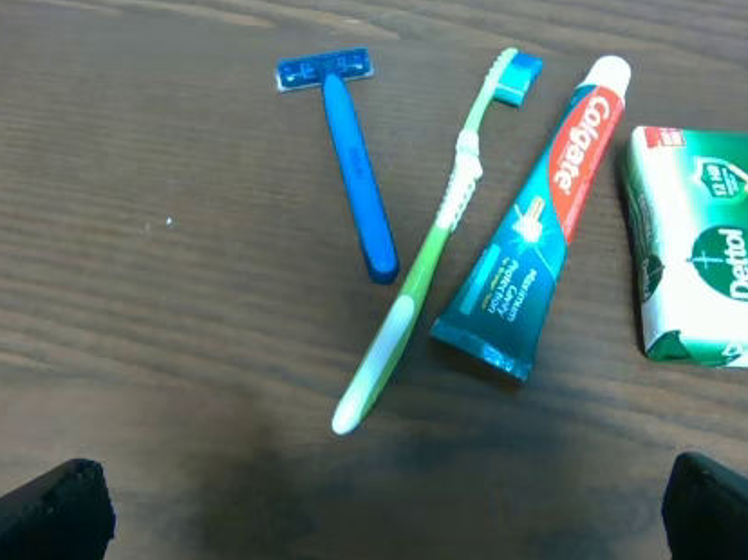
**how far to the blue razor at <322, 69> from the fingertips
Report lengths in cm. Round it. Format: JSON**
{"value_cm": 20}

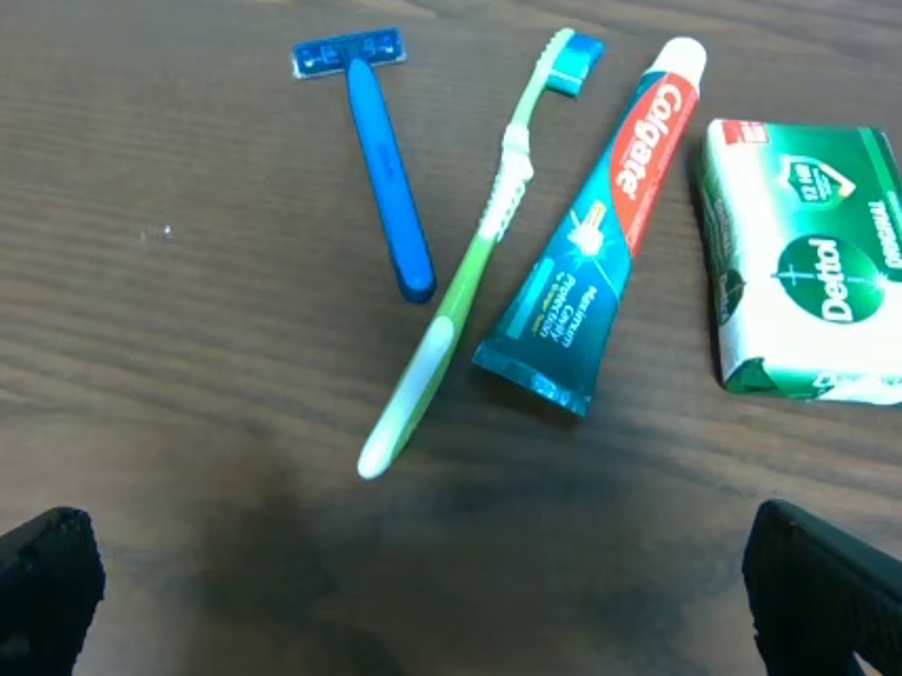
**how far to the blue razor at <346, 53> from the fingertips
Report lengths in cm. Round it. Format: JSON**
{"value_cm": 20}

